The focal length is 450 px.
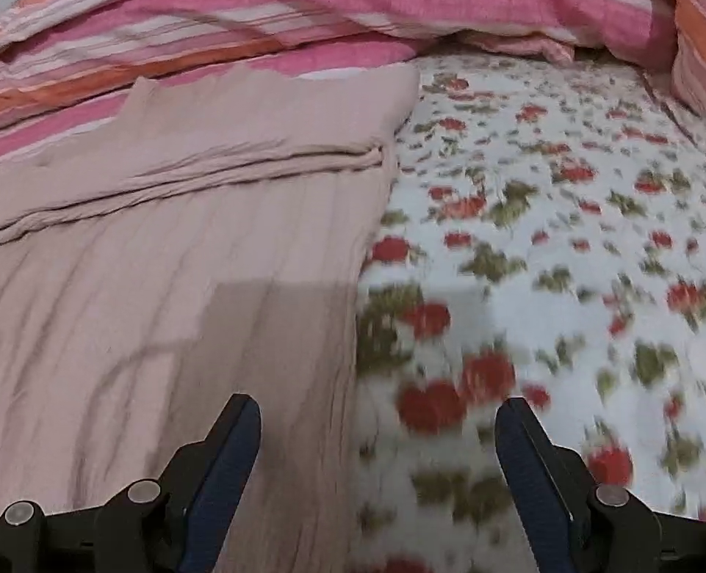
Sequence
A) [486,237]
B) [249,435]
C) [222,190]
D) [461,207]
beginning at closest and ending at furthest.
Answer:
[249,435], [486,237], [461,207], [222,190]

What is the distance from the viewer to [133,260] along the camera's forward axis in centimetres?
21.3

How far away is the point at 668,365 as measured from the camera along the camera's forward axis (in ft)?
0.417

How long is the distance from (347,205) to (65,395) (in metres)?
0.161

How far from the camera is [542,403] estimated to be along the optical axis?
134mm

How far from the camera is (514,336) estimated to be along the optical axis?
153 mm

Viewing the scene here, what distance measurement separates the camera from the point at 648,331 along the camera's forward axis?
13.9 centimetres

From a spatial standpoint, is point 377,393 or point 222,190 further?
point 222,190

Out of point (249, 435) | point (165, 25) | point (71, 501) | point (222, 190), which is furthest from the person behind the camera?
point (165, 25)

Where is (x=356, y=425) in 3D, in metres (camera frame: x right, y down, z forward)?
(0.001, 0.045, 0.141)

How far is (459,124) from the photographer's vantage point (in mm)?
303

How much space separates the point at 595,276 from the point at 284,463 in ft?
0.448

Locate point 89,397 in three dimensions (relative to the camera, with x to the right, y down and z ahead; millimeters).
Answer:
(-107, 44, 157)

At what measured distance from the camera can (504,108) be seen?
1.049 ft

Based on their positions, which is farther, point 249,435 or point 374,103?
point 374,103

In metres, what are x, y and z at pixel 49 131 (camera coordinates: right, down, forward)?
(-0.390, -0.196, 0.460)

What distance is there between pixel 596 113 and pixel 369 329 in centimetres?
27.6

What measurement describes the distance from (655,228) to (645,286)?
5.1 centimetres

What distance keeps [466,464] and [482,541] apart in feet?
0.082

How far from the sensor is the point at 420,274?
18.4 cm

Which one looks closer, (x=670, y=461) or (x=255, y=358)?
(x=670, y=461)

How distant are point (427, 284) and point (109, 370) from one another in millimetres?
135

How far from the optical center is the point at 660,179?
0.219 meters
